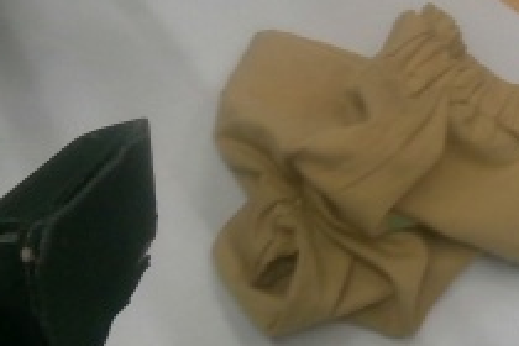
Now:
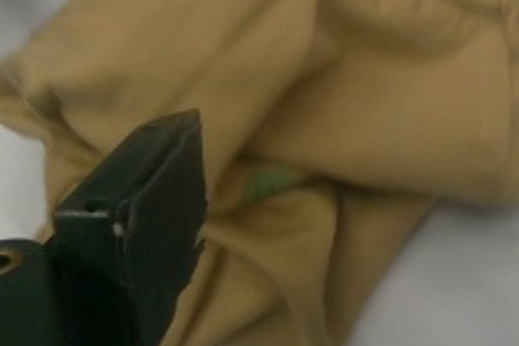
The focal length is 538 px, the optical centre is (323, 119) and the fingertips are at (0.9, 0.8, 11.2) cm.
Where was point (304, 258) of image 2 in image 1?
[411, 272]
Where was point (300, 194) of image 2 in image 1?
[407, 234]
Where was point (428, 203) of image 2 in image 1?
[475, 255]
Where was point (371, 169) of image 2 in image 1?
[454, 228]
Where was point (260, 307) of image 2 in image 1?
[372, 299]
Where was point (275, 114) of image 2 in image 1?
[413, 188]
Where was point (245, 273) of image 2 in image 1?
[369, 276]
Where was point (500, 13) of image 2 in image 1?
out of view
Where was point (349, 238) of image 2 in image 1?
[432, 266]
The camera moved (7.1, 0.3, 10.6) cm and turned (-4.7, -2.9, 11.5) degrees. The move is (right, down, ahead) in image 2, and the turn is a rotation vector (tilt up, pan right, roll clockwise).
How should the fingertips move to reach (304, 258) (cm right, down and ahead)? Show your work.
Same point in image 1: (411, 272)
Lens distortion: small
Without the rotation = (411, 272) rotated by (4.7, 2.9, -11.5) degrees = (461, 204)
Disparity in x = 461 - 304 = 157 px
Pixels from centre = 461 - 323 = 138 px
Depth = (focal length * move right - pixels from centre * move ahead) / disparity = (538 * 7.1 - 138 * 10.6) / 157 = (3819.8 - 1462.8) / 157 = 2357 / 157 = 15.0 cm
Right of the camera = (x - centre x) * depth / focal length = (304 - 323) * 15.0 / 538 = -0.5 cm
Down from the camera = (y - centre y) * depth / focal length = (258 - 119) * 15.0 / 538 = 3.9 cm
Offset = (right, down, depth) - fingertips = (-0.5, 3.9, 15.0) - (0.9, 0.8, 11.2) = (-1.4, 3.1, 3.8) cm
Between the fingers? no
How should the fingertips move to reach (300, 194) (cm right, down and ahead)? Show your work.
Same point in image 1: (407, 234)
Lens distortion: small
Without the rotation = (407, 234) rotated by (4.7, 2.9, -11.5) degrees = (451, 168)
Disparity in x = 451 - 300 = 151 px
Pixels from centre = 451 - 323 = 128 px
Depth = (focal length * move right - pixels from centre * move ahead) / disparity = (538 * 7.1 - 128 * 10.6) / 151 = (3819.8 - 1356.8) / 151 = 2463 / 151 = 16.3 cm
Right of the camera = (x - centre x) * depth / focal length = (300 - 323) * 16.3 / 538 = -0.7 cm
Down from the camera = (y - centre y) * depth / focal length = (194 - 119) * 16.3 / 538 = 2.3 cm
Offset = (right, down, depth) - fingertips = (-0.7, 2.3, 16.3) - (0.9, 0.8, 11.2) = (-1.6, 1.5, 5.1) cm
Between the fingers? no
